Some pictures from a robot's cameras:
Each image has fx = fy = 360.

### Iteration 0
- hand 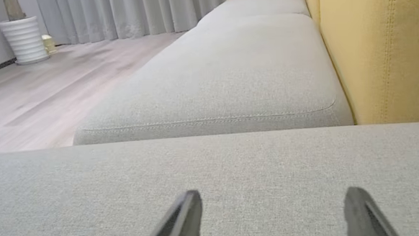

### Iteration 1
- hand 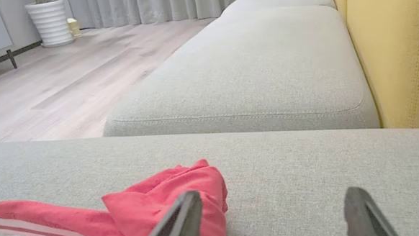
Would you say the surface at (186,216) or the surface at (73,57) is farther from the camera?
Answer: The surface at (73,57)
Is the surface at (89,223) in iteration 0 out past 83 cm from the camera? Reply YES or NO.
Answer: NO
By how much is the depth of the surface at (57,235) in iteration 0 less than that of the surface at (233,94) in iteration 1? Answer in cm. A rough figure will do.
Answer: 38 cm
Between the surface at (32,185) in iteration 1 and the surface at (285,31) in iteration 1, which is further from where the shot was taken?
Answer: The surface at (285,31) in iteration 1
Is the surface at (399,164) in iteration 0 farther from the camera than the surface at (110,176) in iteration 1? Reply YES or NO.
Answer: NO
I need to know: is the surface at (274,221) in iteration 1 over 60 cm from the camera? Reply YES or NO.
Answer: NO
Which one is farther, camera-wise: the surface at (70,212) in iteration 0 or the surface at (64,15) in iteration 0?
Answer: The surface at (64,15) in iteration 0
